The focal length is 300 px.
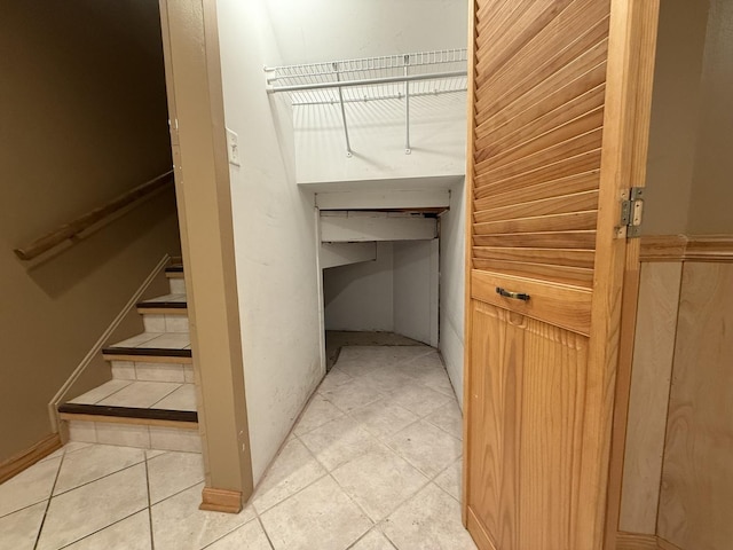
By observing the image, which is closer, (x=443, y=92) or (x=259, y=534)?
(x=259, y=534)

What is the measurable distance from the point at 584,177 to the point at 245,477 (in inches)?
57.6

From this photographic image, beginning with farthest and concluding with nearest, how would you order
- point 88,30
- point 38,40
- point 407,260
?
point 407,260 → point 88,30 → point 38,40

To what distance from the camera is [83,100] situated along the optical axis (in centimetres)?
172

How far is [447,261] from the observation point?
232cm

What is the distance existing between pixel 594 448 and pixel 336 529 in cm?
94

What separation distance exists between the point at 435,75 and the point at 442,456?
1762mm

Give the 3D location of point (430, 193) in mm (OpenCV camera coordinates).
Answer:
(456, -588, 2123)

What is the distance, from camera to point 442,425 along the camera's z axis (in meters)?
1.67

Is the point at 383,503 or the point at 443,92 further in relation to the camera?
the point at 443,92

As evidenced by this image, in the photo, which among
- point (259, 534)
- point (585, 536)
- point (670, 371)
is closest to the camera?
point (585, 536)

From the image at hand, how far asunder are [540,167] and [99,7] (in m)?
2.74

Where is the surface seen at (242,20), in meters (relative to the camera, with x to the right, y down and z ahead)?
(-0.50, -1.02, 1.18)

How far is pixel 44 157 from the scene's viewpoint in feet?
4.90

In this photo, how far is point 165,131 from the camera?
97.0 inches

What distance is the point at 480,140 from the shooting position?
907 mm

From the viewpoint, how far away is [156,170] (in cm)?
232

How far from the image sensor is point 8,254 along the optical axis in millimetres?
1335

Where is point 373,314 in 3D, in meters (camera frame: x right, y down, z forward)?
(0.09, 0.49, 3.69)

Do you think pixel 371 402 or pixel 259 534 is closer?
pixel 259 534

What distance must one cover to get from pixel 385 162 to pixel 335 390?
62.2 inches

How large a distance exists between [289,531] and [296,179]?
5.53 feet

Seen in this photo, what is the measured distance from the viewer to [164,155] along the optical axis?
95.2 inches
